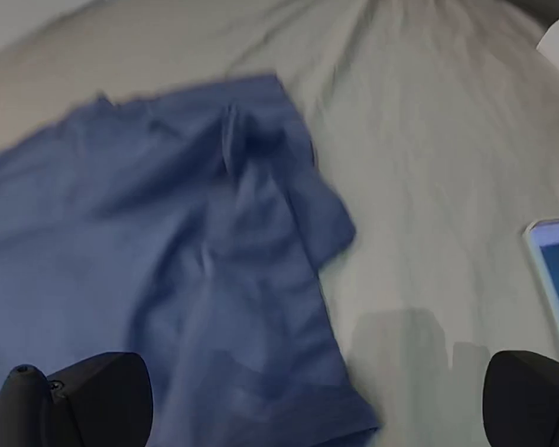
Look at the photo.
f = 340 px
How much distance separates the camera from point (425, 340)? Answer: 16.3 centimetres
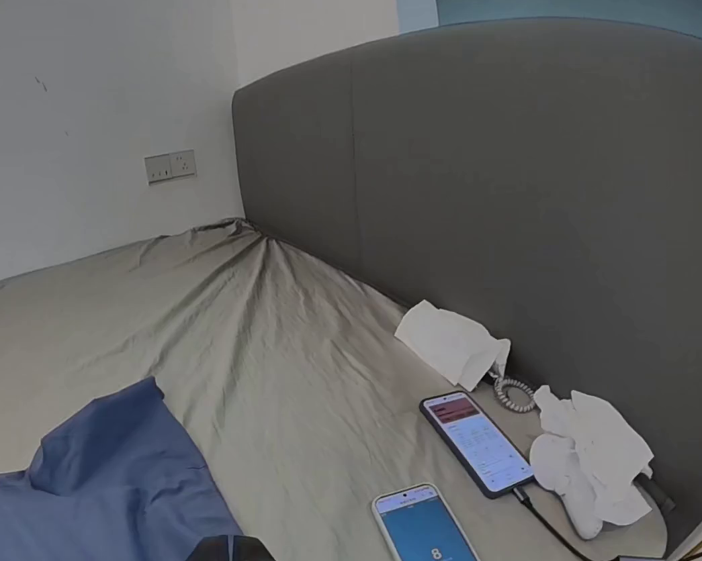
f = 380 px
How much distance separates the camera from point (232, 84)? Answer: 127.1 centimetres
